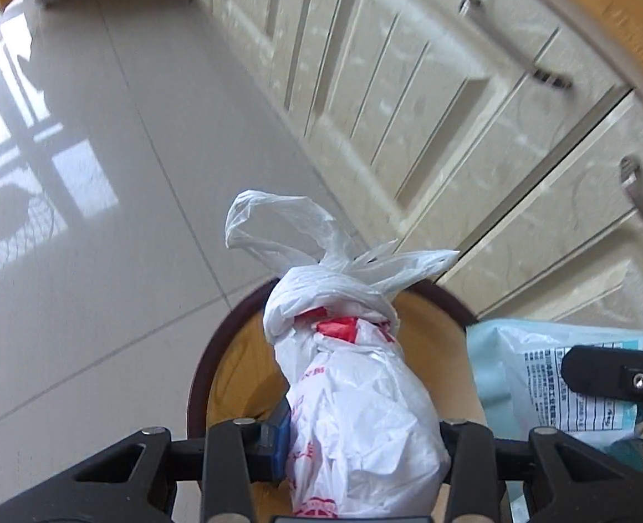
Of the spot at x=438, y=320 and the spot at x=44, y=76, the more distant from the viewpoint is the spot at x=44, y=76.
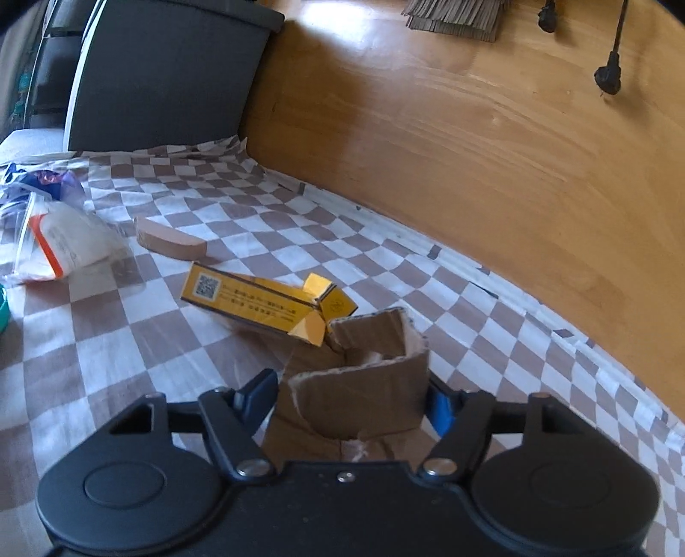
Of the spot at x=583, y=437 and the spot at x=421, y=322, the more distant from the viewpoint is the spot at x=421, y=322.
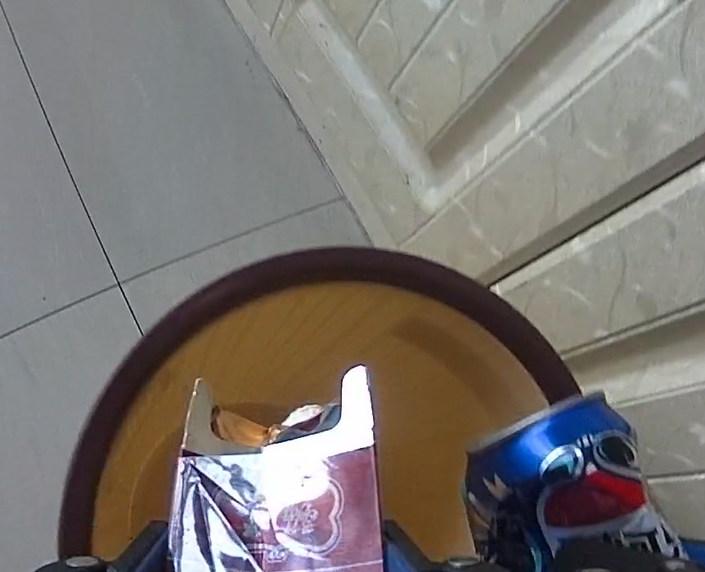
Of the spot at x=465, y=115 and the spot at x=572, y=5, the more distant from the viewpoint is the spot at x=465, y=115.
